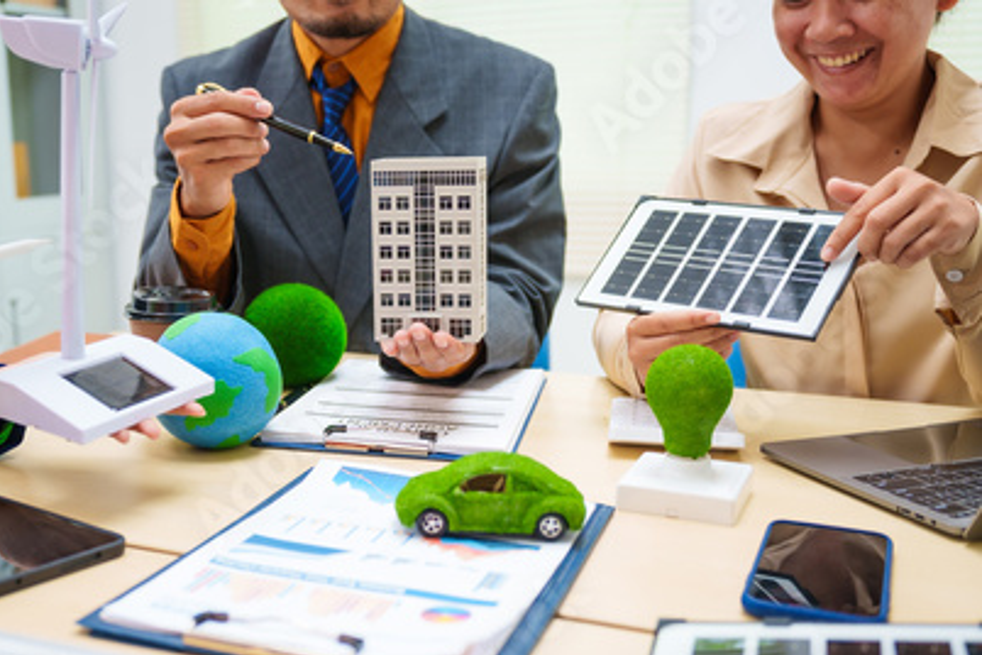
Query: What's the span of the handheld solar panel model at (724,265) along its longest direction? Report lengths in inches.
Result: 7
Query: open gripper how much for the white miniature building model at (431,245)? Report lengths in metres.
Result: 0.09
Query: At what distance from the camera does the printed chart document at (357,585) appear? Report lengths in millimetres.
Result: 877
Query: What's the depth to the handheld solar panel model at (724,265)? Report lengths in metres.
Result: 1.15
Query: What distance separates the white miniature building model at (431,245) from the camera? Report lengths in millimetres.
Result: 1178
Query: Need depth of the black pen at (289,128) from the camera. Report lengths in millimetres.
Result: 1222
